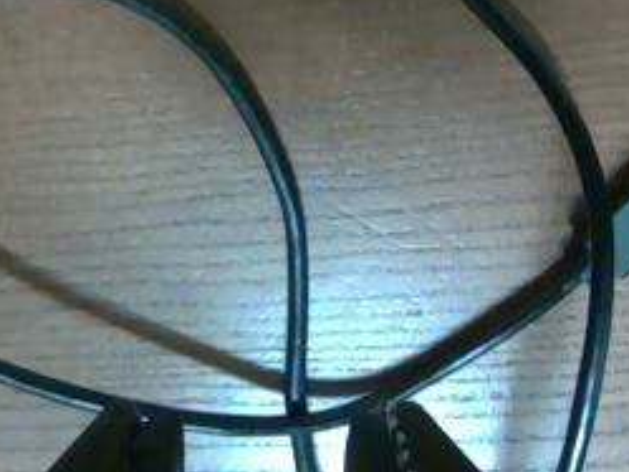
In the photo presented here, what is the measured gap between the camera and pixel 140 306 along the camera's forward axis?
0.628 ft

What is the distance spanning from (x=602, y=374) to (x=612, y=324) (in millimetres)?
12

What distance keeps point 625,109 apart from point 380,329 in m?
0.073

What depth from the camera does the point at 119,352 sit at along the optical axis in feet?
0.637

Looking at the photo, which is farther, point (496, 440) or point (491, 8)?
point (496, 440)

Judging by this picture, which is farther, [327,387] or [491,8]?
[327,387]

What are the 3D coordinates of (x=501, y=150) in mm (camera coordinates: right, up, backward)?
(41, 19, -184)

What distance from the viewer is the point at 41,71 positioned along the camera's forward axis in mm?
179

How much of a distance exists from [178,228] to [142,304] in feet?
0.066

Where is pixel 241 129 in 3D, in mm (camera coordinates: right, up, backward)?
(-17, 24, -182)

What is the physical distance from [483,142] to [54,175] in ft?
0.319

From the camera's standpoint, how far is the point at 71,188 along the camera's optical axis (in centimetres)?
18.5

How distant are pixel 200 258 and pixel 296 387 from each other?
3.7cm

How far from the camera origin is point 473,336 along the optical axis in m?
0.194

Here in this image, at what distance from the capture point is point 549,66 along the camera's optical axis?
0.588ft

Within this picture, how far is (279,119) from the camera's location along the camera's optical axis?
0.182 meters

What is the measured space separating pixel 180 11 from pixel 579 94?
0.089 metres

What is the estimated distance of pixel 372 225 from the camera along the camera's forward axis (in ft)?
0.615

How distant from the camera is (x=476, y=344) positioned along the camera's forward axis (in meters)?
0.192

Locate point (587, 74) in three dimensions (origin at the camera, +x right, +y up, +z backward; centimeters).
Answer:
(5.9, 3.5, -18.0)
